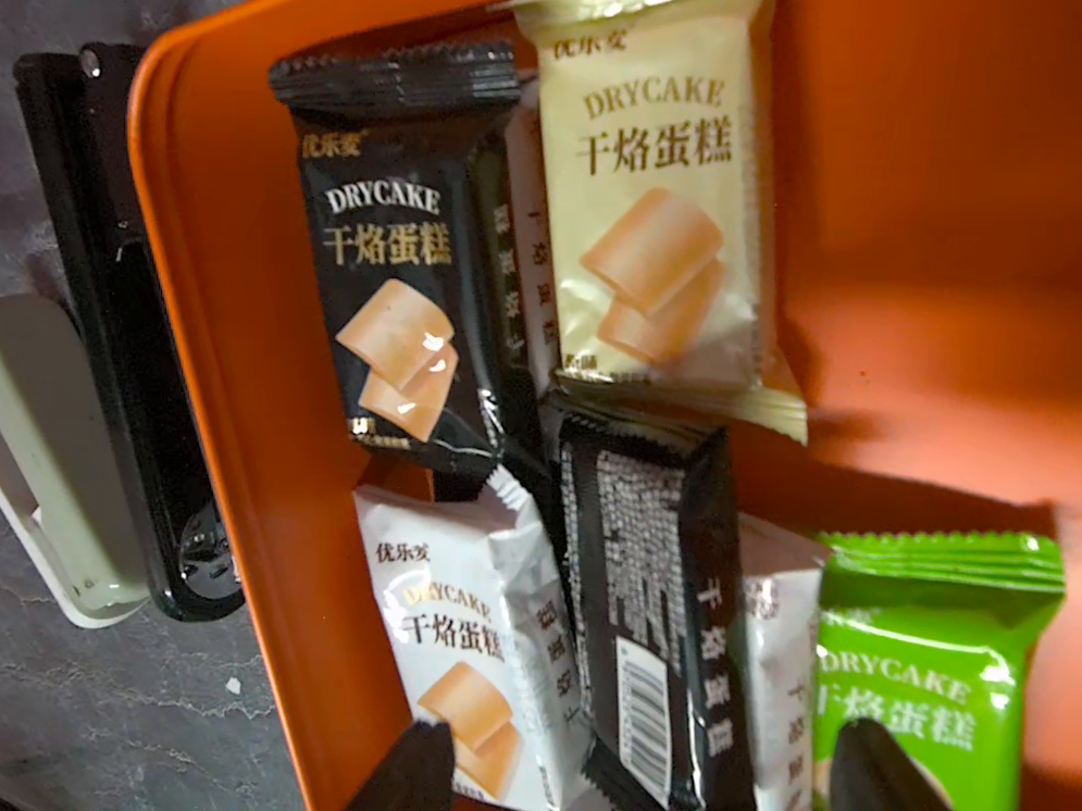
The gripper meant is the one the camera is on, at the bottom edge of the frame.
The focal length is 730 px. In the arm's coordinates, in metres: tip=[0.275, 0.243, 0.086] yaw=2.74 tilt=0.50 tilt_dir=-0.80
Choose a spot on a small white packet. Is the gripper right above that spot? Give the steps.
Small white packet: pixel (780, 559)
Where the gripper would land: (735, 606)
Offset right in the image ≈ 0.005 m
Offset up in the image ≈ 0.005 m
Image right, in the arm's axes = (cos(yaw), sin(yaw)) = (cos(2.74), sin(2.74)) = (-0.920, 0.391)
Image up, in the arm's axes = (-sin(yaw), cos(yaw)) = (-0.391, -0.920)
Move = offset right × image right + offset up × image up = 0.005 × (-0.920, 0.391) + 0.005 × (-0.391, -0.920) = (-0.007, -0.003) m
New position = tip + move = (0.275, 0.243) + (-0.007, -0.003) = (0.268, 0.240) m
Distance to move = √((-0.007)² + (-0.003)²) = 0.008 m
Lined up (within 0.02 m)? 0.008 < 0.02, so yes
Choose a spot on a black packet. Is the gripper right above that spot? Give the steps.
Black packet: pixel (642, 472)
Where the gripper would land: (735, 606)
Offset right in the image ≈ -0.018 m
Offset up in the image ≈ 0.019 m
Image right, in the arm's axes = (cos(yaw), sin(yaw)) = (cos(2.74), sin(2.74)) = (-0.920, 0.391)
Image up, in the arm's axes = (-sin(yaw), cos(yaw)) = (-0.391, -0.920)
Move = offset right × image right + offset up × image up = -0.018 × (-0.920, 0.391) + 0.019 × (-0.391, -0.920) = (0.009, -0.025) m
New position = tip + move = (0.275, 0.243) + (0.009, -0.025) = (0.284, 0.218) m
Distance to move = √(0.009² + (-0.025)²) = 0.027 m
Lined up (within 0.02 m)? 0.027 ≥ 0.02, so no
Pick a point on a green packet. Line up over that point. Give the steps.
Green packet: pixel (940, 608)
Where the gripper would land: (735, 606)
Offset right in the image ≈ 0.032 m
Offset up in the image ≈ -0.003 m
Image right, in the arm's axes = (cos(yaw), sin(yaw)) = (cos(2.74), sin(2.74)) = (-0.920, 0.391)
Image up, in the arm's axes = (-sin(yaw), cos(yaw)) = (-0.391, -0.920)
Move = offset right × image right + offset up × image up = 0.032 × (-0.920, 0.391) + (-0.003) × (-0.391, -0.920) = (-0.028, 0.015) m
New position = tip + move = (0.275, 0.243) + (-0.028, 0.015) = (0.247, 0.258) m
Distance to move = √((-0.028)² + 0.015²) = 0.032 m
Lined up to begin with (within 0.02 m)? 0.032 ≥ 0.02, so no
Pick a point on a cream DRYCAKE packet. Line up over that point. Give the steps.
Cream DRYCAKE packet: pixel (649, 37)
Where the gripper would land: (735, 606)
Offset right in the image ≈ -0.026 m
Offset up in the image ≈ 0.089 m
Image right, in the arm's axes = (cos(yaw), sin(yaw)) = (cos(2.74), sin(2.74)) = (-0.920, 0.391)
Image up, in the arm's axes = (-sin(yaw), cos(yaw)) = (-0.391, -0.920)
Move = offset right × image right + offset up × image up = -0.026 × (-0.920, 0.391) + 0.089 × (-0.391, -0.920) = (-0.011, -0.092) m
New position = tip + move = (0.275, 0.243) + (-0.011, -0.092) = (0.264, 0.151) m
Distance to move = √((-0.011)² + (-0.092)²) = 0.093 m
Lined up to begin with (within 0.02 m)? 0.093 ≥ 0.02, so no
